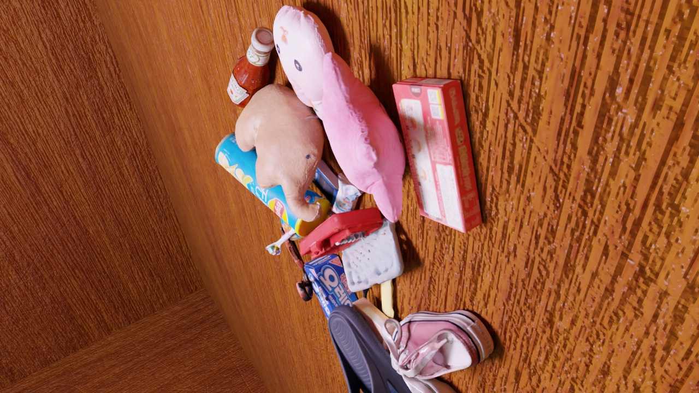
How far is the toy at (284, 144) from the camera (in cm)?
74.2
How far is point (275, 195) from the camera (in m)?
0.781
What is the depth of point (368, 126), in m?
0.531
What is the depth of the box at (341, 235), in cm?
73.1
